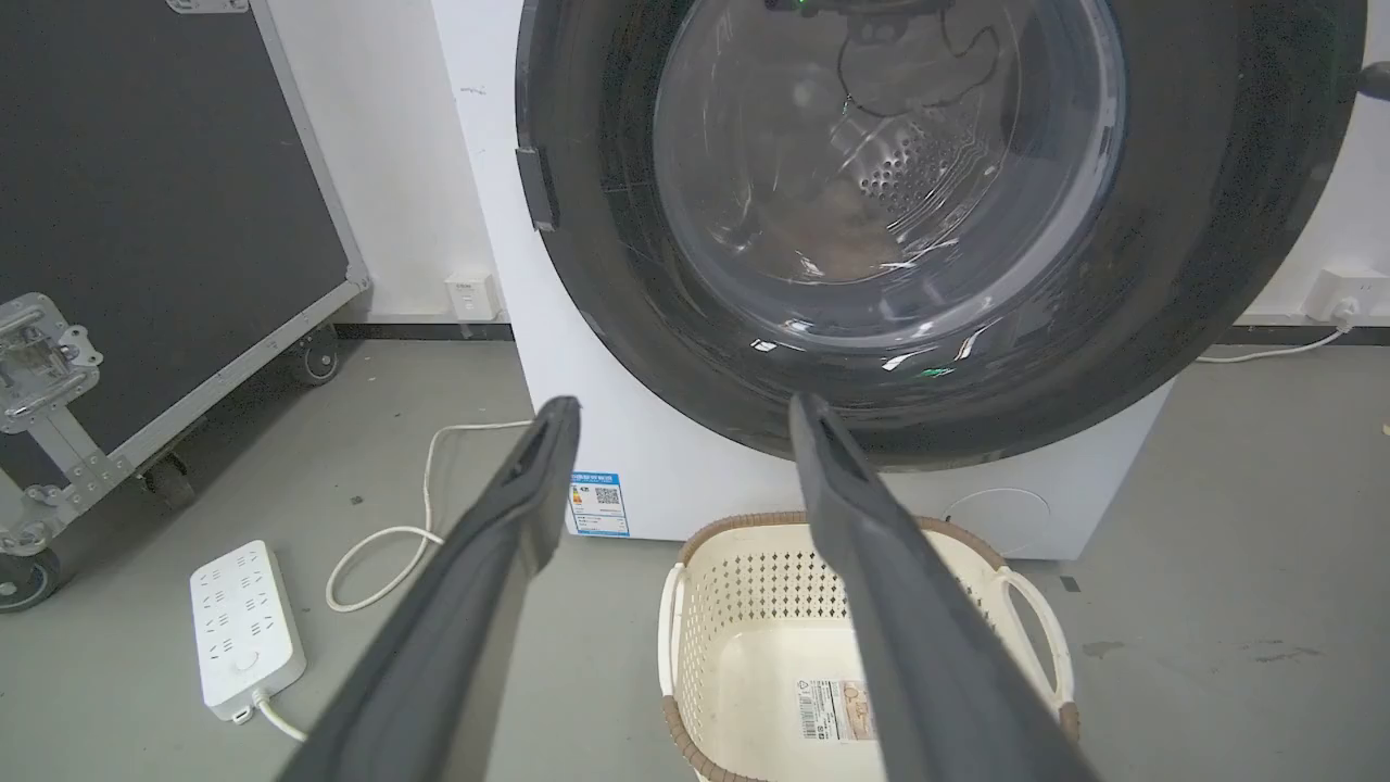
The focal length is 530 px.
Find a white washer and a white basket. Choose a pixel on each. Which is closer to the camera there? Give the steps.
White washer: at (1189, 218), depth: about 34.1 cm
White basket: at (760, 669), depth: about 55.4 cm
Comparison: 34.1 < 55.4
Closer: white washer
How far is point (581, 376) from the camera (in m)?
0.538
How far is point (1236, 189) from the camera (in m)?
0.321
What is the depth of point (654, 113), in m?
0.406
